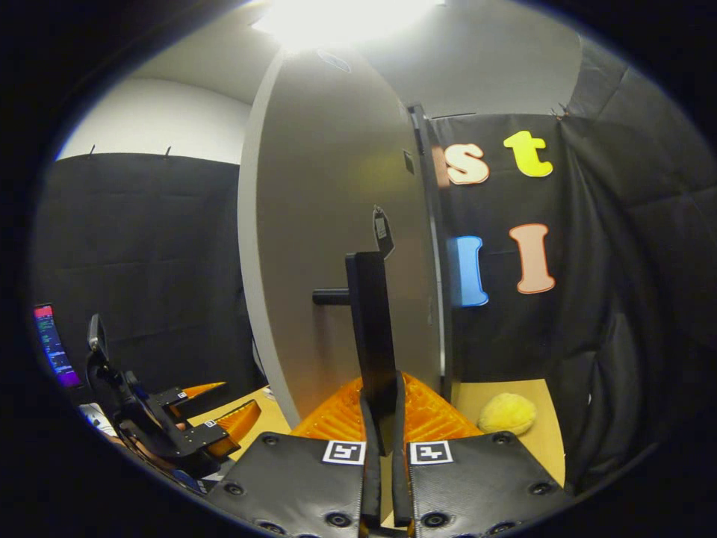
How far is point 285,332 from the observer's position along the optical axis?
104 mm

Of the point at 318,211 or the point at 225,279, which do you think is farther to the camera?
the point at 225,279

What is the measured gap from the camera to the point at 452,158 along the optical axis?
77.2 centimetres

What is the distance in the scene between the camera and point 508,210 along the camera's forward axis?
695 millimetres

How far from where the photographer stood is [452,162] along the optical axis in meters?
0.772

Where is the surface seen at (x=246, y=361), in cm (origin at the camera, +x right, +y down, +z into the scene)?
(-66.0, 58.6, 116.1)

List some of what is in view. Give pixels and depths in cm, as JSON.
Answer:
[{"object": "door handle", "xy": [371, 329], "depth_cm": 10.5}]

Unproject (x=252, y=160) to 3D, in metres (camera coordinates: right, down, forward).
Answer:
(-0.054, -0.061, 0.099)

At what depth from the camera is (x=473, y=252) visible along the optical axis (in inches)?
28.00

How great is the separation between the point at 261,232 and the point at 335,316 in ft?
0.230

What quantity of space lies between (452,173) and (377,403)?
0.896m

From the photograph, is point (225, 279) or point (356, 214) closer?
point (356, 214)

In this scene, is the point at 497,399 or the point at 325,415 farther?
the point at 497,399

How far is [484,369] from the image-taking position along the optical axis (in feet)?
2.385

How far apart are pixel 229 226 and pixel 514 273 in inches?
54.74

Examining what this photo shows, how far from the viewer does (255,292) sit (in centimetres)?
9.9

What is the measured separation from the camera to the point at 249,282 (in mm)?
100

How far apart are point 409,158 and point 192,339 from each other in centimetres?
141.4
